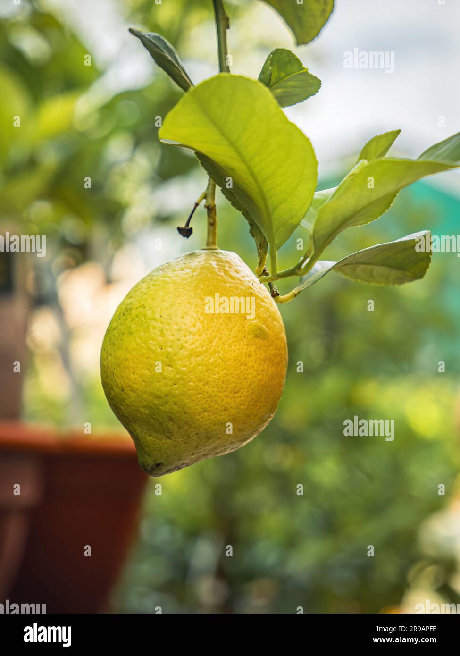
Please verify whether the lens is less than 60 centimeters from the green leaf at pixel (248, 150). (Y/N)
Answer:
Y
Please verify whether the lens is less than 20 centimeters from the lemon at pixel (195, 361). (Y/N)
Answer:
N
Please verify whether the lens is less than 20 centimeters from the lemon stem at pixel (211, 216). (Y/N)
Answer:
N
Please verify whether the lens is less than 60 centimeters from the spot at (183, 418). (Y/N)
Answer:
Y
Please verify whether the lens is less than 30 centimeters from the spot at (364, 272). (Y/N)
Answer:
N
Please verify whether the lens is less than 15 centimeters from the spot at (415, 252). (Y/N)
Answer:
N
